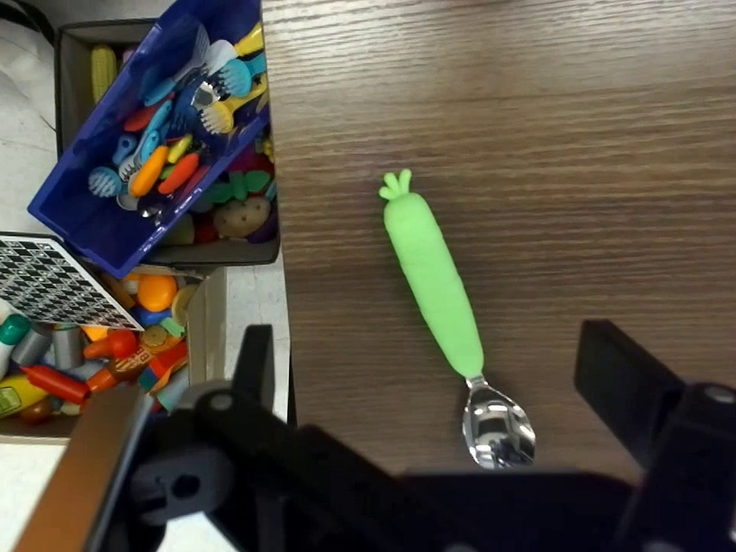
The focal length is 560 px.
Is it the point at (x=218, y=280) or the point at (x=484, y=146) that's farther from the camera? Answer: The point at (x=218, y=280) is deeper.
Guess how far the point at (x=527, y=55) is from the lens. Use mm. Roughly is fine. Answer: 241mm.
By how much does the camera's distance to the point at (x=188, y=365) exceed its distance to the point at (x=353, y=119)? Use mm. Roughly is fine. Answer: Roughly 513mm farther from the camera.
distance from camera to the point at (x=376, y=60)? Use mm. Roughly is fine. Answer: Approximately 241mm.
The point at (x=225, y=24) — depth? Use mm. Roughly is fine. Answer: That's 608mm.
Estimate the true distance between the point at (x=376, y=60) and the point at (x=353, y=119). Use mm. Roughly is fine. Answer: 26mm or so.
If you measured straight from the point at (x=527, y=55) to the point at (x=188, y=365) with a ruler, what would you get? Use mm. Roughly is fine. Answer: The distance is about 642mm.
